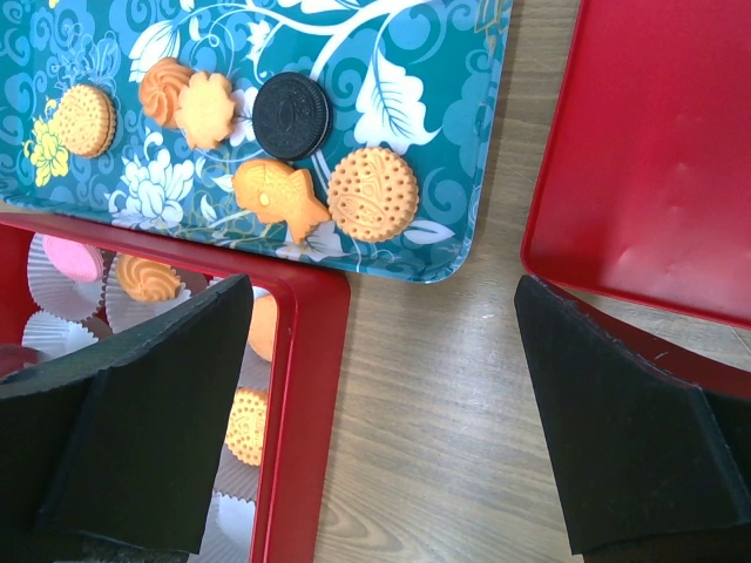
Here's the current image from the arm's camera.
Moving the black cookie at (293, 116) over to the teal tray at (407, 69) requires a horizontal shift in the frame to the right.
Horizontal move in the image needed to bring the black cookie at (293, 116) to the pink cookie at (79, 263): left.
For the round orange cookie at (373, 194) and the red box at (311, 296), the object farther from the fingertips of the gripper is the round orange cookie.
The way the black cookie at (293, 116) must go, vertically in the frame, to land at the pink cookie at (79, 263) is down.
